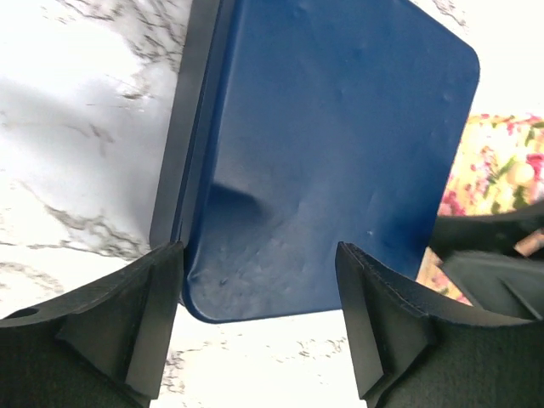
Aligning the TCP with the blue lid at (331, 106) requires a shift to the right.
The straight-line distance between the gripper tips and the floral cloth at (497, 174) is 348 millimeters.
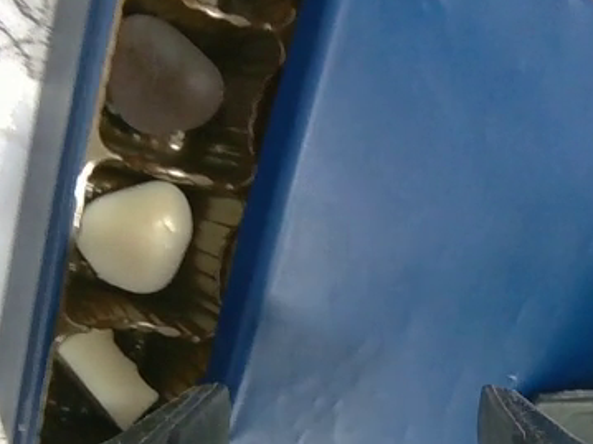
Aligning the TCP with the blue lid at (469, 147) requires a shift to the right.
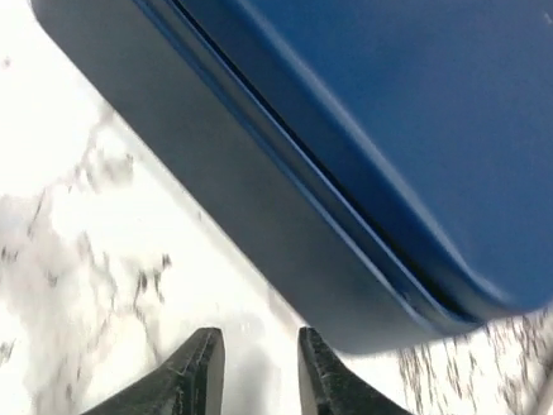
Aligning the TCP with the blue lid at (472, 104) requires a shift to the right.
